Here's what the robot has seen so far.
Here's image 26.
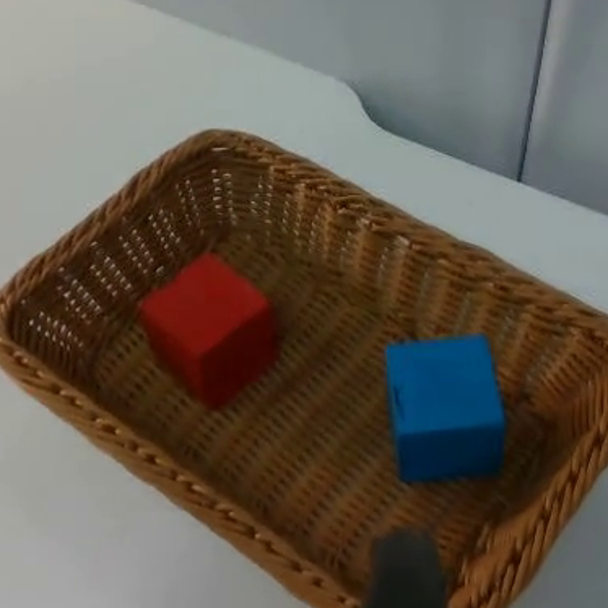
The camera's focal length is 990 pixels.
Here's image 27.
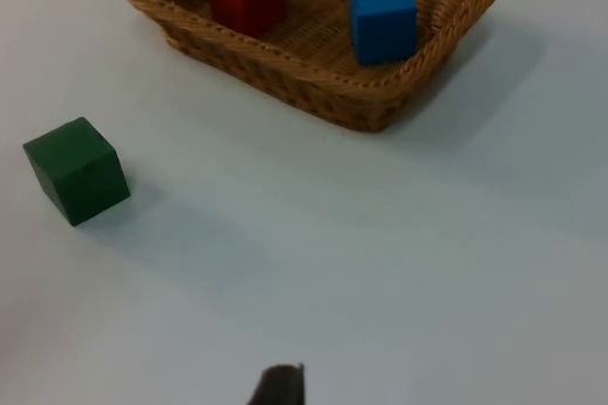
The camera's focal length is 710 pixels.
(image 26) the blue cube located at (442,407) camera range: 17.9 inches
